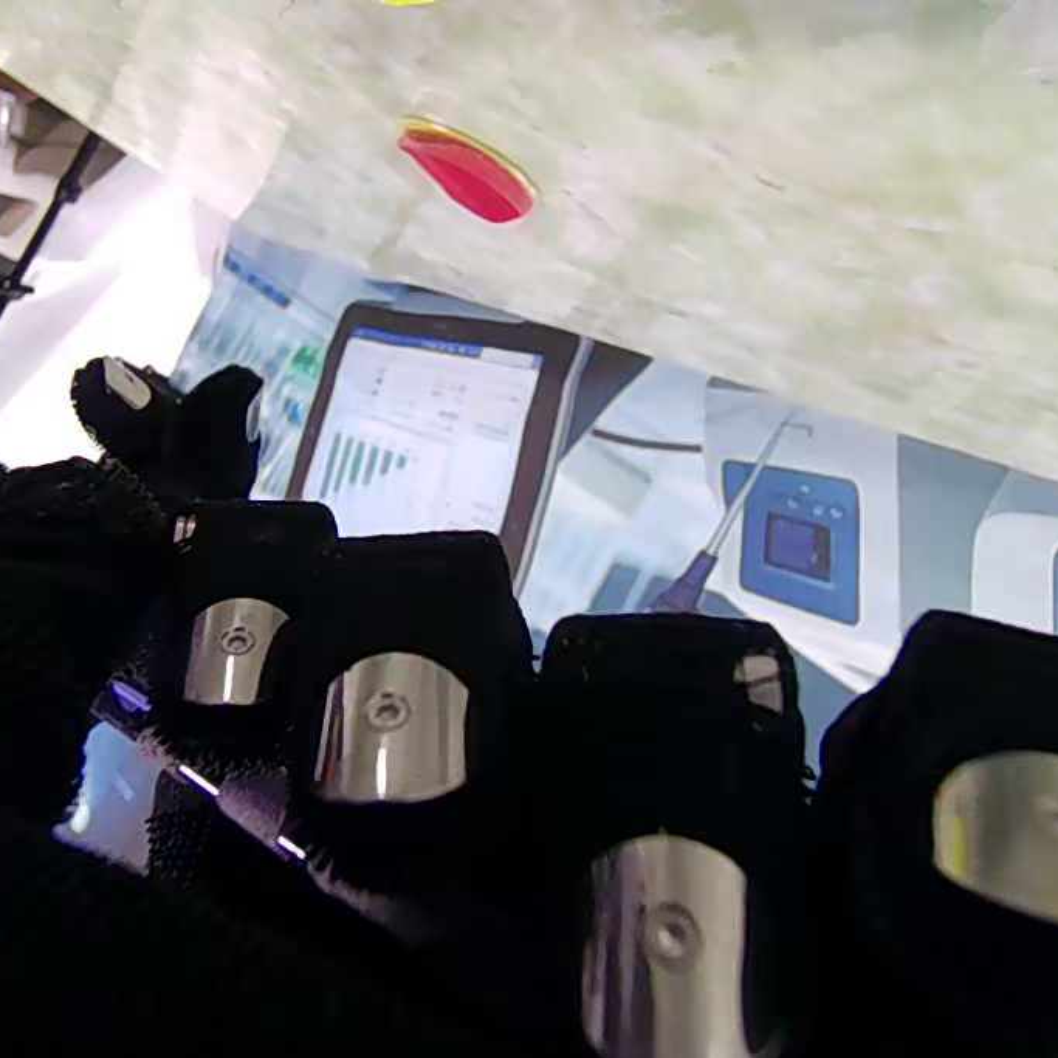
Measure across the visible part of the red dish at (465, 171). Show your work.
Actual size ≈ 8.2 cm
Edge pixels: (403, 124), (529, 212)
Apparent size = √((529 − 403)² + (212 − 124)²) = 154 px
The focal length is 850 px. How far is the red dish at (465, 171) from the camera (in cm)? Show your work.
Distance = focal length × actual size ÷ apparent size = 850 × 8.2 ÷ 154 = 45.3 cm
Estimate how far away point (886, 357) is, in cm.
44.9
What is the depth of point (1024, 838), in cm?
5.7
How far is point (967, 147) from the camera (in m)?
0.250
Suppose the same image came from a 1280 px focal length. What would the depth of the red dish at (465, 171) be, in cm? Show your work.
Distance = focal length × actual size ÷ apparent size = 1280 × 8.2 ÷ 154 = 68.2 cm
